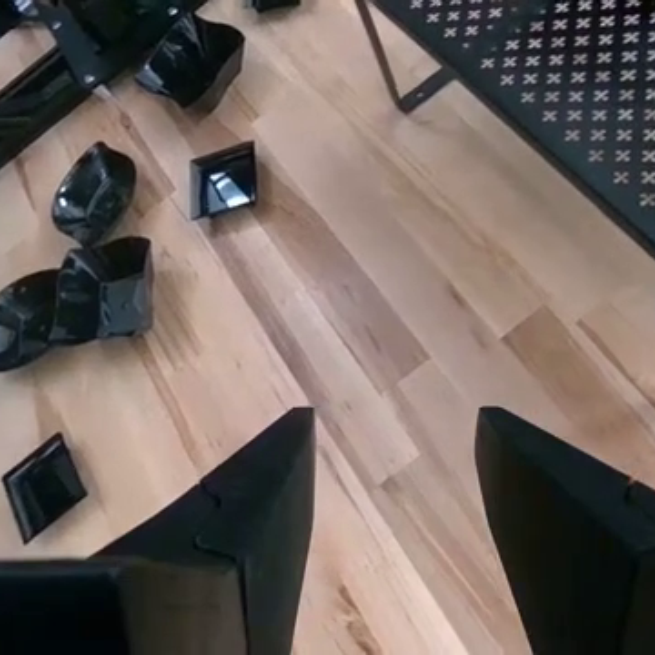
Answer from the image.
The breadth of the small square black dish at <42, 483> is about 5.9 centimetres.
